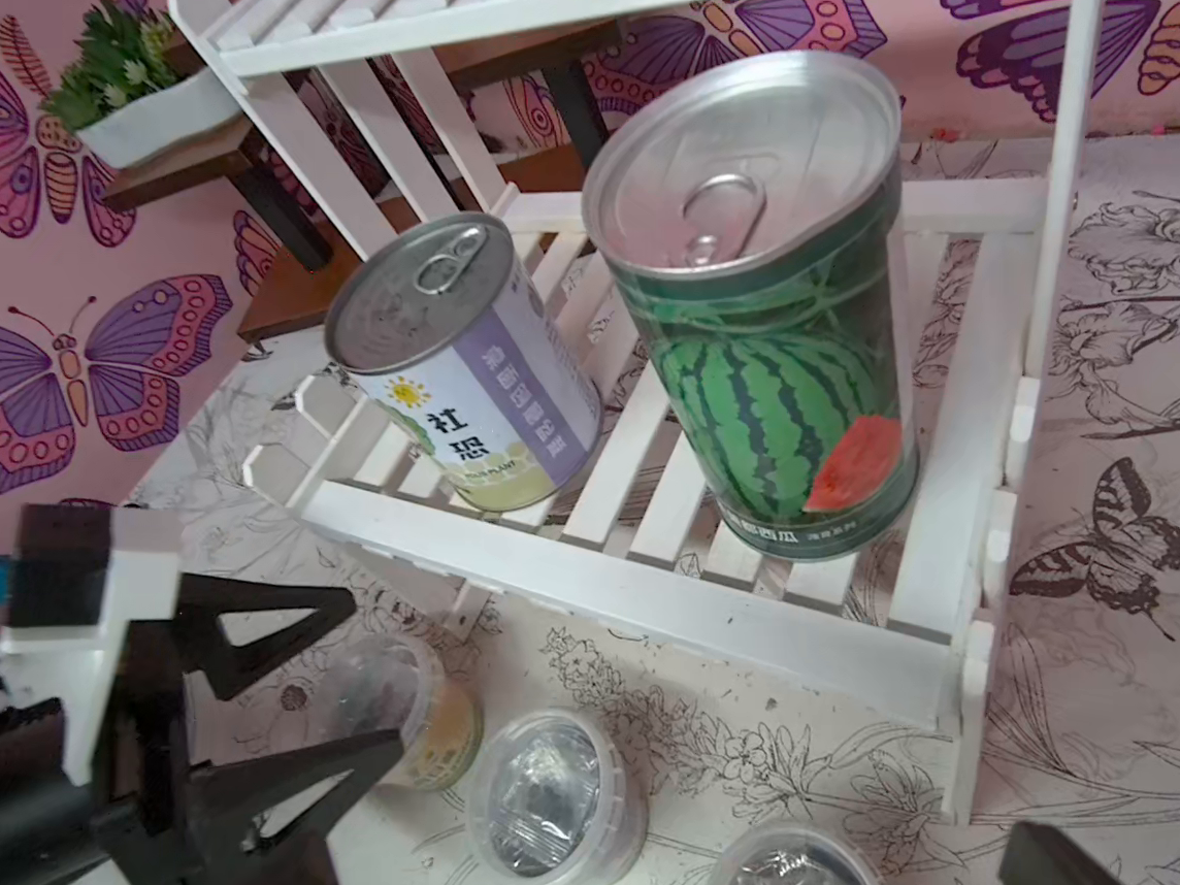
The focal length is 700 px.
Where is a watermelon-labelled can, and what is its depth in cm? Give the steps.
Pixel: (740, 204)
Edge pixels: (631, 314), (892, 301)
Size in the image = sqrt((892 - 631)^2 + (314 - 301)^2) = 261 px
Physical size ≈ 6.1 cm
Depth = focal length * physical size / size in the image = 700 * 6.1 / 261 = 16.4 cm
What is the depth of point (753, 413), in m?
0.18
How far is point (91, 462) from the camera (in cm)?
66.5
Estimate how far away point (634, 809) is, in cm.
31.7
